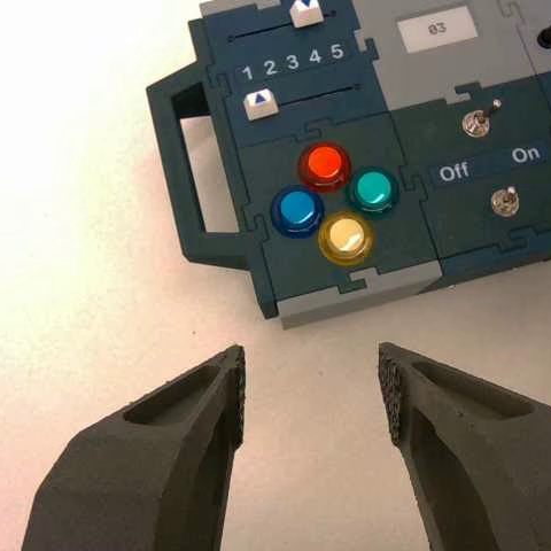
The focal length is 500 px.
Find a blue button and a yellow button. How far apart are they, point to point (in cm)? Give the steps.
Blue button: at (296, 207), depth ≈ 29.8 cm
Yellow button: at (347, 232), depth ≈ 29.5 cm
Difference across the image ≈ 3.3 cm
Depth difference = 29.8 − 29.5 = 0.3 cm
Total distance = √(difference across the image² + depth difference²) = √(3.3² + 0.3²) = 3.3 cm
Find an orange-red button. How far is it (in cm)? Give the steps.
Position in the image: (323, 163)
Opposite edges: (299, 167), (350, 167)
Apparent size = 350 − 299 = 51 px
Physical size ≈ 3.2 cm
Distance from the camera = focal length × physical size / apparent size = 500 × 3.2 / 51 = 31.4 cm
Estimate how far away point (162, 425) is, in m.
0.09
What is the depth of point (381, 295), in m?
0.31
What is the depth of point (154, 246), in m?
0.40
